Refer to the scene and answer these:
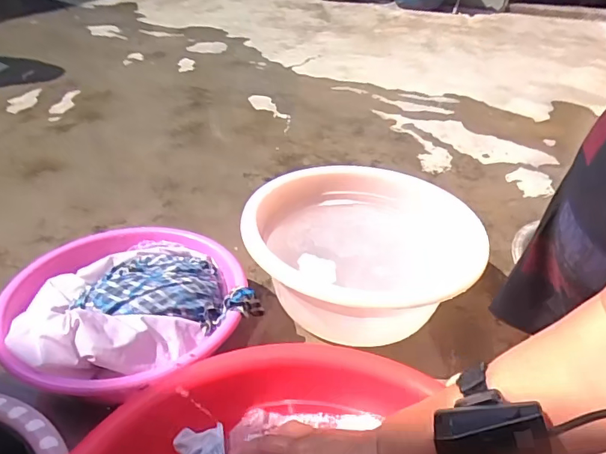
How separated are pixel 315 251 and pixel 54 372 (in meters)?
0.423

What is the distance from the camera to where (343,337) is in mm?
727

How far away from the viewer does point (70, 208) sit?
1.028 metres

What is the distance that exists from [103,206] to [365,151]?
2.420 ft

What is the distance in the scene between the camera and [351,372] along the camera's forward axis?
1.719ft

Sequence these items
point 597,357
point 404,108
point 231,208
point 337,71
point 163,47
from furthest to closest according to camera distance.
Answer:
point 163,47
point 337,71
point 404,108
point 231,208
point 597,357

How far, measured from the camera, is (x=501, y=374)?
1.114 ft

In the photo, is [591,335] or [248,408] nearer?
[591,335]

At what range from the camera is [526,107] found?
5.765 feet

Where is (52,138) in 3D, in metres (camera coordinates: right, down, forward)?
(-0.725, -0.256, 1.341)

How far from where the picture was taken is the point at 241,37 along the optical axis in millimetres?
2388

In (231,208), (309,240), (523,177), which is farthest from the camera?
(523,177)

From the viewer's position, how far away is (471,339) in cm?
79.1

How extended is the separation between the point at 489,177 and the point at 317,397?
3.129 ft

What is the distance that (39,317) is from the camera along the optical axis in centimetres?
61.5

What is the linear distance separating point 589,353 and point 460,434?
4.13 inches

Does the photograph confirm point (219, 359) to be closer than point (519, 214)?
Yes

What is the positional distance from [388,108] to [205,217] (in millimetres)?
934

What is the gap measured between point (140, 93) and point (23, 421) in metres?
1.372

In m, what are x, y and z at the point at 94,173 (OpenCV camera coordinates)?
(-0.551, -0.142, 1.225)

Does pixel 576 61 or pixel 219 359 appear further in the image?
pixel 576 61

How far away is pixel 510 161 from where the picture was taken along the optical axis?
1.398 m

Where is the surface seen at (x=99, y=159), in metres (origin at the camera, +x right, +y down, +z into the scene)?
(-0.559, -0.186, 1.274)
